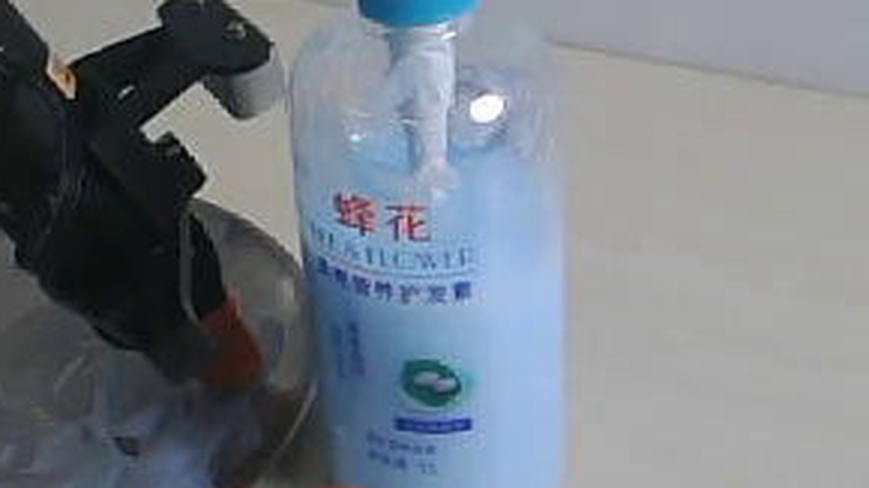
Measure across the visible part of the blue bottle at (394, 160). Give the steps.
Actual size ≈ 8.1 cm
Edge pixels: (295, 171), (554, 145)
Size in pixels = sqrt((554 - 295)^2 + (171 - 145)^2) = 260 px
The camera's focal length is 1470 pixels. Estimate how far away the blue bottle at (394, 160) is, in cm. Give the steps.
Depth = focal length * actual size / size in pixels = 1470 * 8.1 / 260 = 45.8 cm
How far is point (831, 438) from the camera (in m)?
0.545
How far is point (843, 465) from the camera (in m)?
0.534
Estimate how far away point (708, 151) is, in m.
0.701
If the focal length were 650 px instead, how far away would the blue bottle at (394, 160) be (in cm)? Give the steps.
Depth = focal length * actual size / size in pixels = 650 * 8.1 / 260 = 20.2 cm
